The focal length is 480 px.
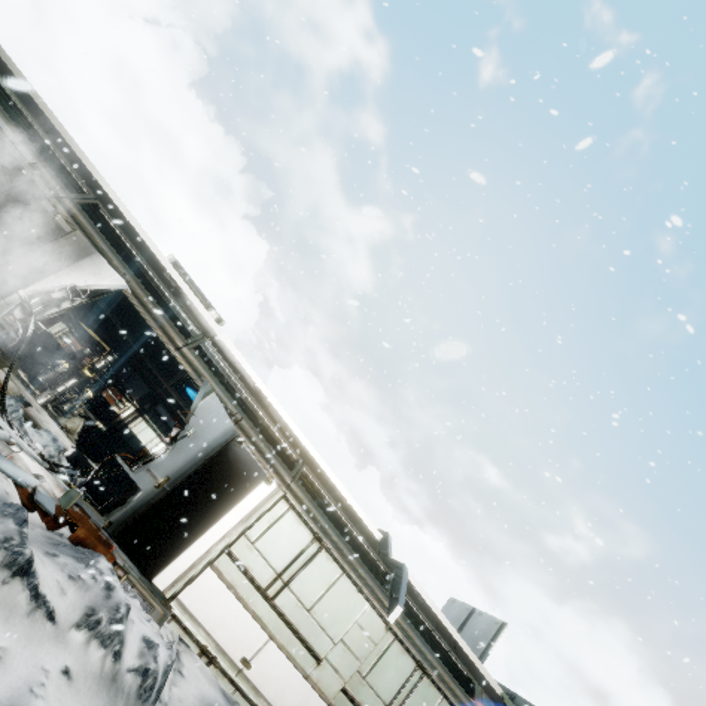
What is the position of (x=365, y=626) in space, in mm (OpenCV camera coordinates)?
(263, 5600, 9707)

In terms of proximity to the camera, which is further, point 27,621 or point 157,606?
point 157,606

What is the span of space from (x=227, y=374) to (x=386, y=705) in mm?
7732

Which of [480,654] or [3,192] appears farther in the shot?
[480,654]

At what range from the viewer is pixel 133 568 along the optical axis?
26.0 feet

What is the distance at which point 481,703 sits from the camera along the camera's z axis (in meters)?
11.4

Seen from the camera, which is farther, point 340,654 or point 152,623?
point 340,654

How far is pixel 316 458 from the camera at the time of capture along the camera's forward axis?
1317cm

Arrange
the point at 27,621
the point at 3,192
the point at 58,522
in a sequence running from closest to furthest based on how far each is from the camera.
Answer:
the point at 27,621 → the point at 58,522 → the point at 3,192

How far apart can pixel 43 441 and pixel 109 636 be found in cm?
476

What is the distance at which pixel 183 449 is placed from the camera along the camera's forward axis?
341 inches

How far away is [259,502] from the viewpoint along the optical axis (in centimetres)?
948

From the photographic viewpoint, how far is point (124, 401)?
1642cm

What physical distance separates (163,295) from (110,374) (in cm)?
577

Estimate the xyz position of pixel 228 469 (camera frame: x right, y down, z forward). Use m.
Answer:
(-2.41, 2.28, 9.36)

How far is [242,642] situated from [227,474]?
3023 mm

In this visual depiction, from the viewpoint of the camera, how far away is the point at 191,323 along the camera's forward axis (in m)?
11.6

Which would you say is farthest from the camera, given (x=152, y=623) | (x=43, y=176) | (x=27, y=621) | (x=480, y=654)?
(x=480, y=654)

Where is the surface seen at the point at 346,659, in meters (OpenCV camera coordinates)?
(-0.13, 6.09, 9.44)

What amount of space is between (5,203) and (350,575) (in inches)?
372

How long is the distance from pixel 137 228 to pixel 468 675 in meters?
14.0

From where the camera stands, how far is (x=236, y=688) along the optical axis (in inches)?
338

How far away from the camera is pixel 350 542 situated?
47.5ft
